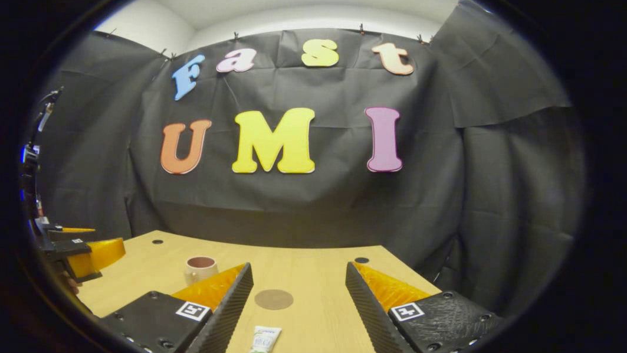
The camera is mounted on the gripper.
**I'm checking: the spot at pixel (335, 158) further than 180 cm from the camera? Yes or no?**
No

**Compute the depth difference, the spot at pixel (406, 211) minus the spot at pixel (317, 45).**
-13 cm

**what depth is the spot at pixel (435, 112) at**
70 cm

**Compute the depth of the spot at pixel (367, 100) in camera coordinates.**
75 cm

